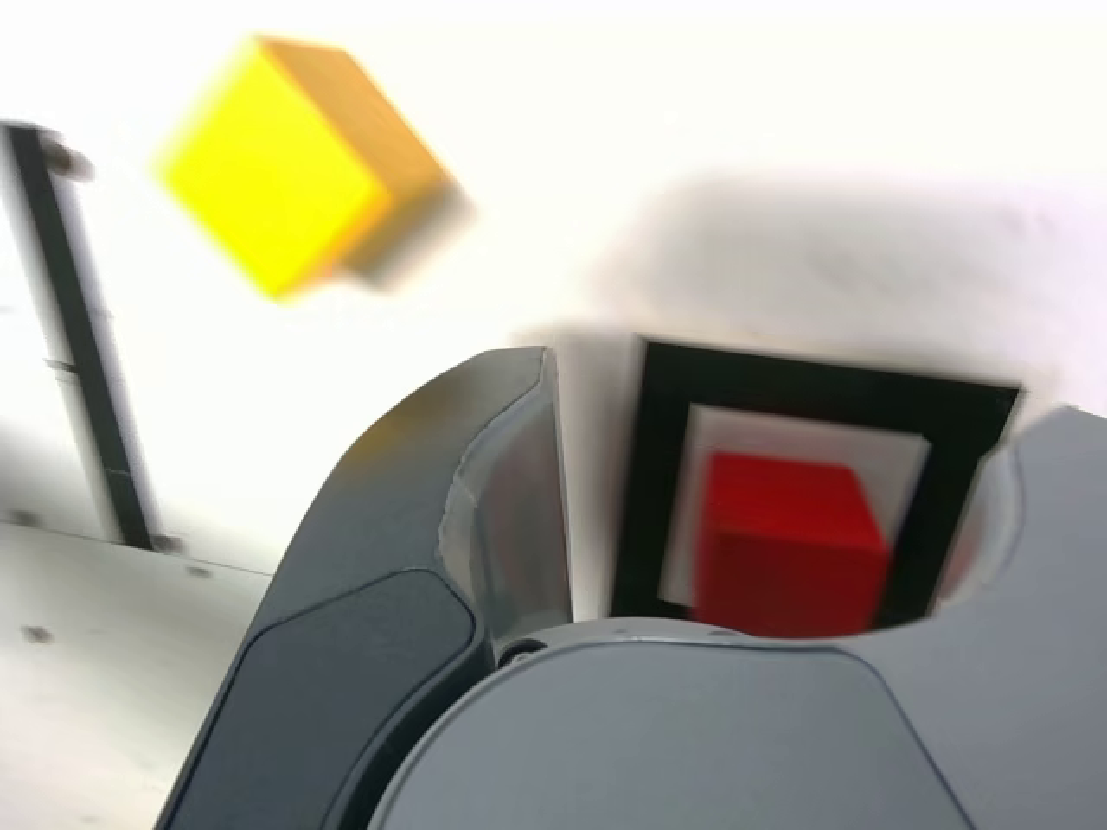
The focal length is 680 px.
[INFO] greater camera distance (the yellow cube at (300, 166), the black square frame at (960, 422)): the black square frame
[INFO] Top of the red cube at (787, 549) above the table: 3.8 cm
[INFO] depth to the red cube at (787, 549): 15.9 cm
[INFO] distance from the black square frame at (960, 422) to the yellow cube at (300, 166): 17.2 cm
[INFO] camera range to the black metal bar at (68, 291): 21.3 cm
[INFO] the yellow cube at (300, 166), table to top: 4.2 cm
